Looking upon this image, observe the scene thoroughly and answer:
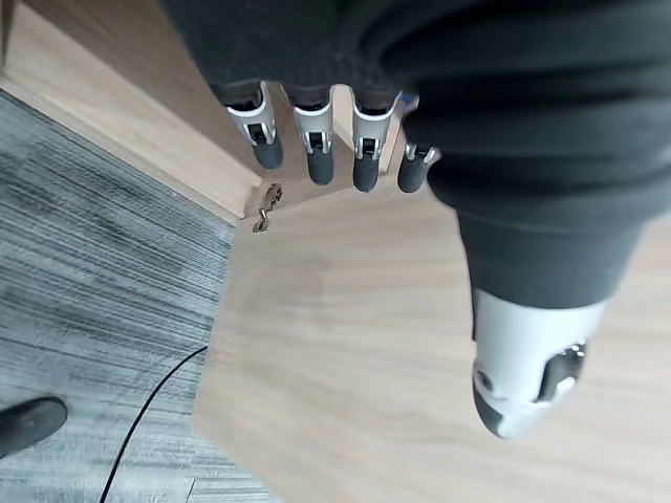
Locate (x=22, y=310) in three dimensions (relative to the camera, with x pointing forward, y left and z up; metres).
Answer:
(0.528, 0.515, -0.065)

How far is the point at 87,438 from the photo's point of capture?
0.578 metres

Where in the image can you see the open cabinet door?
(397, 367)

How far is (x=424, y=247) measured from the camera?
14.84 inches

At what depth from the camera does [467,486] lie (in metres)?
0.290

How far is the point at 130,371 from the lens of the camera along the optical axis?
63.0 centimetres

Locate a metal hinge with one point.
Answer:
(265, 204)

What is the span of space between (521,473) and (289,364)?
0.311m

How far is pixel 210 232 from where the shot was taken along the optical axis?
755 millimetres

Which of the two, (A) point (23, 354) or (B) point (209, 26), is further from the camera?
(A) point (23, 354)

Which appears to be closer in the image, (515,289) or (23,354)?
(515,289)

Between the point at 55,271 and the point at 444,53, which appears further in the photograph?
the point at 55,271

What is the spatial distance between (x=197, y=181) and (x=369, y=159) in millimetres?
607

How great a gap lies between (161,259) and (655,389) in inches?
29.54

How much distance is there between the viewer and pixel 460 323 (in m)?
0.327

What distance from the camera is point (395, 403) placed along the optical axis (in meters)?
0.353

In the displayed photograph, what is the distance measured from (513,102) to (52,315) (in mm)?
727

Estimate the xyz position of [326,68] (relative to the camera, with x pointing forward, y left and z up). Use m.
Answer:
(0.072, 0.004, 0.044)

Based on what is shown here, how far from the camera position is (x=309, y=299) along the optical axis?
1.597ft
